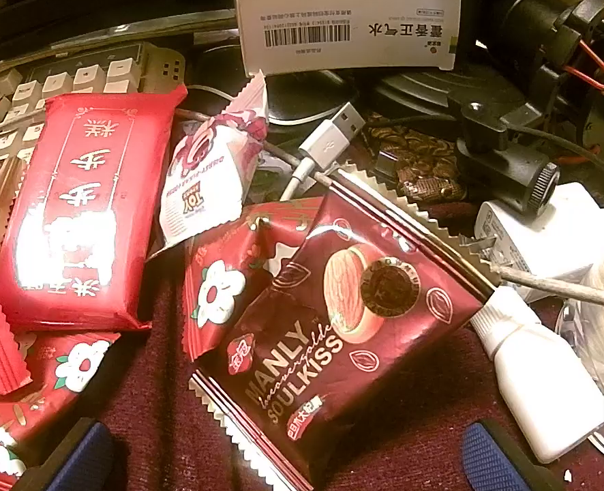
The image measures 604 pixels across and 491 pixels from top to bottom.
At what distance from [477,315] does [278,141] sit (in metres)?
0.111

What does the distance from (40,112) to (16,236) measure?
86mm

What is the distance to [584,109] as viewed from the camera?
0.135 m

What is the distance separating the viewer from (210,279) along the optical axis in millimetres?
111

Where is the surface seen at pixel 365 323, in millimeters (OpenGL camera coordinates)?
(14, -17, -90)

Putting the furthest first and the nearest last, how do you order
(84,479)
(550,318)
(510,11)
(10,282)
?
(510,11) > (550,318) > (10,282) > (84,479)

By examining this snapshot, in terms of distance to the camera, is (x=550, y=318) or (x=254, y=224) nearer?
(x=254, y=224)

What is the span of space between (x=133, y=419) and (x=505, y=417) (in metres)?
0.112

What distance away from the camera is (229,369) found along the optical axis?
0.103 m

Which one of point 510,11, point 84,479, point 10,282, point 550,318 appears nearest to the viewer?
point 84,479

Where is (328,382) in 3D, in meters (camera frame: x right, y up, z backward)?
(0.006, -0.030, -0.091)

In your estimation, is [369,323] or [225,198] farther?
[225,198]

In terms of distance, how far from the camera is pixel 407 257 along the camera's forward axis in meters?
0.091

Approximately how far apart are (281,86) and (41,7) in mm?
161

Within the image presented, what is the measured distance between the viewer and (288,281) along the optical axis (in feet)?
0.320

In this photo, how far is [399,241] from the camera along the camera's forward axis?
0.092 m

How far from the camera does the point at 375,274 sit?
0.301ft

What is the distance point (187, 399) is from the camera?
112 mm

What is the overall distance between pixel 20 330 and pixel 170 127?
90 mm

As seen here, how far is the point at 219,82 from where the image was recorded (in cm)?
19.9

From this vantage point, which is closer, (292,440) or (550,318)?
(292,440)

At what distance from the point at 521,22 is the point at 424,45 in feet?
0.165

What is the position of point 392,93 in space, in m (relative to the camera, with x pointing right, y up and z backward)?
(0.042, 0.071, -0.184)
